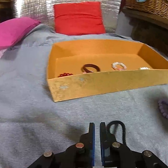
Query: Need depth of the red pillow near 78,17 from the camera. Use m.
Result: Its depth is about 0.693 metres.
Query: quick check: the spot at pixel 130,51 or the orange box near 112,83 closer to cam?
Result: Looks like the orange box near 112,83.
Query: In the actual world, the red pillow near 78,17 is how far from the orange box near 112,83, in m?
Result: Roughly 0.730 metres in a straight line.
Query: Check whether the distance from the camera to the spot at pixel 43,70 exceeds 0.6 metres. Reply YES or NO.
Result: NO.
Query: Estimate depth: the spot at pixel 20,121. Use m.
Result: About 0.170 metres from the camera.
